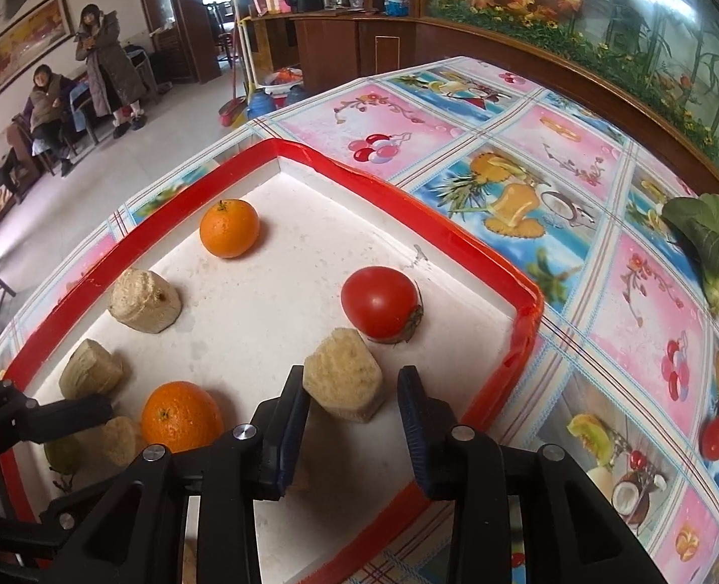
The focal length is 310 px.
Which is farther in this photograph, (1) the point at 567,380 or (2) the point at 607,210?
(2) the point at 607,210

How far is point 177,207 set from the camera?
0.168m

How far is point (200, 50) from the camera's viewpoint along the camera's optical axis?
7.353 ft

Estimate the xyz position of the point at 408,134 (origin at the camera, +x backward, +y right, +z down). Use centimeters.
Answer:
(-24.2, 4.4, -13.7)

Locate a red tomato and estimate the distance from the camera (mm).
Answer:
(379, 301), 123 mm

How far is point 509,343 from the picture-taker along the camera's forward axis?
138 mm

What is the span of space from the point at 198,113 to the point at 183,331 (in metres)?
2.685

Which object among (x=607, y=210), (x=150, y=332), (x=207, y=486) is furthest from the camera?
(x=607, y=210)

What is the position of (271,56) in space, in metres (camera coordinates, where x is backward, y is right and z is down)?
(-1.450, -0.532, -1.461)

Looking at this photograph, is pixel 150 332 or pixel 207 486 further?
pixel 150 332

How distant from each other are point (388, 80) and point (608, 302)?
12.42 inches

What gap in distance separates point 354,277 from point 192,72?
384.7 cm

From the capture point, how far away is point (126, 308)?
124 millimetres

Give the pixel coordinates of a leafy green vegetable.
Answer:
[716,245]

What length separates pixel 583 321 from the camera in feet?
0.475

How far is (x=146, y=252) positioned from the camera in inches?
6.46

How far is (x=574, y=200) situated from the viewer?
20.0cm

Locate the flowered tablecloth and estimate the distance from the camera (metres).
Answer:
[606,209], 0.197 metres

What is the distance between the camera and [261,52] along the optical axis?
143.5cm

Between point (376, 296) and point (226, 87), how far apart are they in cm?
319.4
